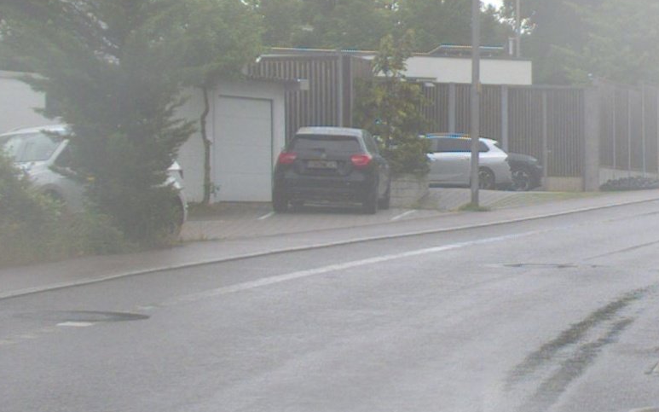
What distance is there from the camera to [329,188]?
163 feet

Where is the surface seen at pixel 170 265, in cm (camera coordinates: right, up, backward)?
(-161, -60, -2987)

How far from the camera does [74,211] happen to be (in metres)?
32.7

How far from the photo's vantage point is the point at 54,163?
1254 inches

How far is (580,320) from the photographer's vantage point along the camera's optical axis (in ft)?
75.4

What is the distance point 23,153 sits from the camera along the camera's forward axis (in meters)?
31.5

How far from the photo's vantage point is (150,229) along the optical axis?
34.3 metres

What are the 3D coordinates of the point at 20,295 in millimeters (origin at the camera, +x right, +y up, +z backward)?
(-2610, -750, -24909)

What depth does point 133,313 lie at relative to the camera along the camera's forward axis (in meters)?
23.3

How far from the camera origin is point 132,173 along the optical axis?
34746 mm

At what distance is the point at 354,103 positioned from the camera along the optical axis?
62533 mm

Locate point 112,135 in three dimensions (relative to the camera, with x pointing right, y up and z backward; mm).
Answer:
(-2535, 827, -34428)
